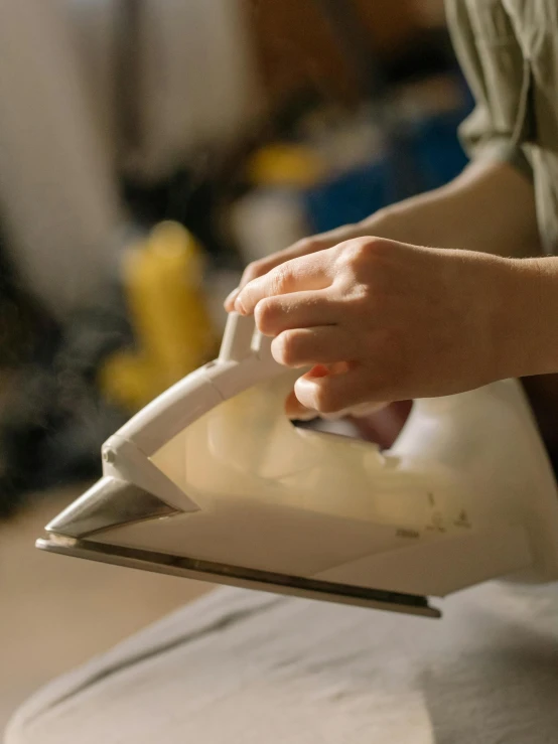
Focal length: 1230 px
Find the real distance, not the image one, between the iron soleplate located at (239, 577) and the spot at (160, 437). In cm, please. 8.5 cm
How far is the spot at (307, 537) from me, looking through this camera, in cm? 64.2 cm
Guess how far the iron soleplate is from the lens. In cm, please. 63.2 cm
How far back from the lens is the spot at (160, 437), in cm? 61.3 cm
